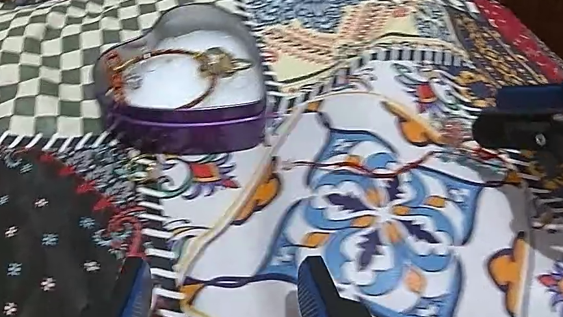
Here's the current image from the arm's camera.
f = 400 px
Question: Can you estimate how wide the purple heart-shaped box actually is? Give it in centimetres.
Answer: 9.4 centimetres

Question: How far off is the purple heart-shaped box from whoever took this picture? Give it in centimetres.
Answer: 20.5 centimetres

